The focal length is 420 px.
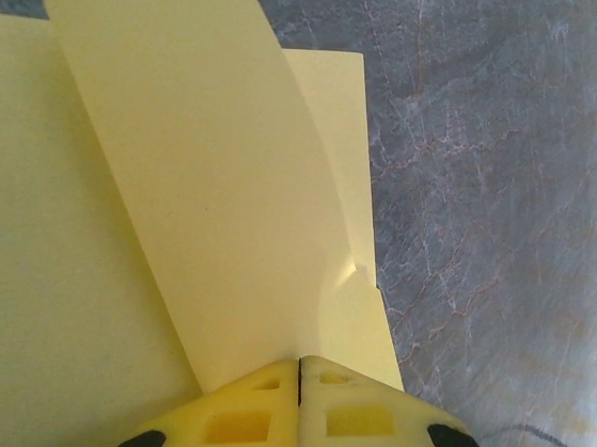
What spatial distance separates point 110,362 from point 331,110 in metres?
0.07

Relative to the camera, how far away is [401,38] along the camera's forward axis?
11.6 cm

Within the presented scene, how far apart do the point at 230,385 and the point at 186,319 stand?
0.01 meters

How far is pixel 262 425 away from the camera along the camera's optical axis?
68 millimetres

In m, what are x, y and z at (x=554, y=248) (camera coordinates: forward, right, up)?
(0.221, 0.137, -0.013)

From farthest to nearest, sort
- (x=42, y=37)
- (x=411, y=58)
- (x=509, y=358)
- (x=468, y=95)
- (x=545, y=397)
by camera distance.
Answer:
1. (x=545, y=397)
2. (x=509, y=358)
3. (x=468, y=95)
4. (x=411, y=58)
5. (x=42, y=37)

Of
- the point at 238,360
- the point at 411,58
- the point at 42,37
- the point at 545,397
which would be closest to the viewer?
the point at 42,37

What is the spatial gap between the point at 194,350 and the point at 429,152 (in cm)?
9.2

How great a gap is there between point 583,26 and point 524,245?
137mm

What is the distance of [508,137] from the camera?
0.17 metres

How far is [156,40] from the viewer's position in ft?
0.23

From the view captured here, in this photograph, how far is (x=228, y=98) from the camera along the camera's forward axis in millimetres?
78

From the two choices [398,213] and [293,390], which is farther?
[398,213]

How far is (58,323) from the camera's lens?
6.2 centimetres

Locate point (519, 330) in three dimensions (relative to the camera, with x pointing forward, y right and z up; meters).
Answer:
(0.193, 0.103, -0.050)

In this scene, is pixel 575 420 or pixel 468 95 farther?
pixel 575 420

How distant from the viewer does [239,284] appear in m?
0.08

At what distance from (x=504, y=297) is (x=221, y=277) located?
144 mm

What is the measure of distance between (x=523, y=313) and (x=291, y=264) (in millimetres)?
154

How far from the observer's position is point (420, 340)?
13.3 centimetres

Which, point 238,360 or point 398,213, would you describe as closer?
point 238,360

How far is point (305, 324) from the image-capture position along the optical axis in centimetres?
9.5

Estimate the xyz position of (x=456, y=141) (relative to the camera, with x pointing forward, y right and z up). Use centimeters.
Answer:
(14.0, 5.3, 2.8)
